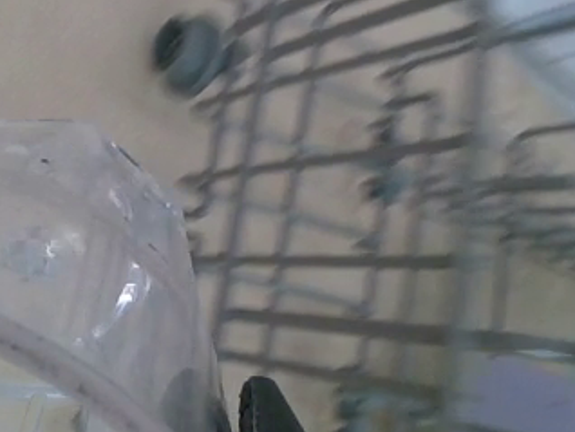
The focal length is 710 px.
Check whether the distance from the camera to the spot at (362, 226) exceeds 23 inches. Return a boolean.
False
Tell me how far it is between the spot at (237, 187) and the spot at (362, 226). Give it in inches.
Around 3.6 inches.
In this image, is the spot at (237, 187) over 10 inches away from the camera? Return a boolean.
True
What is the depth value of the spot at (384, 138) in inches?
Estimated at 15.9 inches.
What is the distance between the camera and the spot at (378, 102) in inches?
Looks like 15.9 inches.
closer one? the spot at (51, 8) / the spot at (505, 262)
The spot at (51, 8) is nearer.
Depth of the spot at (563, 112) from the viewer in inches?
Depth: 22.2 inches.
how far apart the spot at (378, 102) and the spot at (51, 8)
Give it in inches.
Looks like 7.8 inches.
